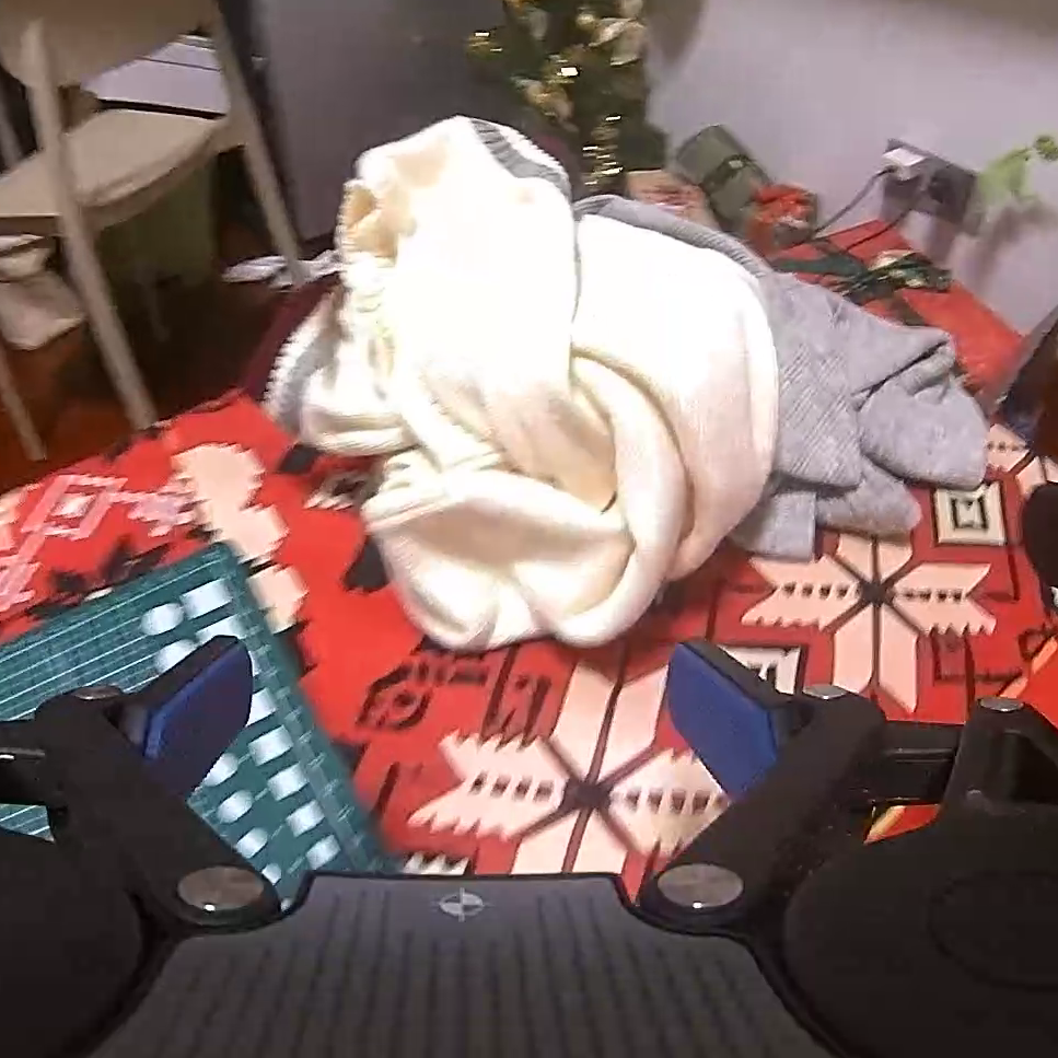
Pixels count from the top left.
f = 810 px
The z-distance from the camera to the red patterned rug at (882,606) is 26.3 centimeters.
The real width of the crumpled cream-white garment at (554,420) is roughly 15.2 centimeters.
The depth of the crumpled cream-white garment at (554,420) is 23.5 centimeters.
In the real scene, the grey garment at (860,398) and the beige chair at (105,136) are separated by 105.8 centimeters, point to point.
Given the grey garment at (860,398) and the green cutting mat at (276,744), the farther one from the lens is the grey garment.
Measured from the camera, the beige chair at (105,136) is 100.1 centimeters away.
